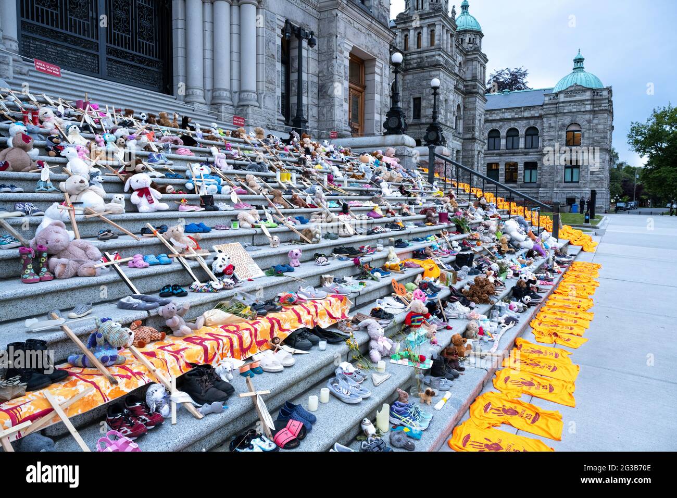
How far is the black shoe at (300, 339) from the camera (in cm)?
423.4
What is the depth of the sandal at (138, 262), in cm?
441.0
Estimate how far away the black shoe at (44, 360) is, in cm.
283.2
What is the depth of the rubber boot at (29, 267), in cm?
364.6
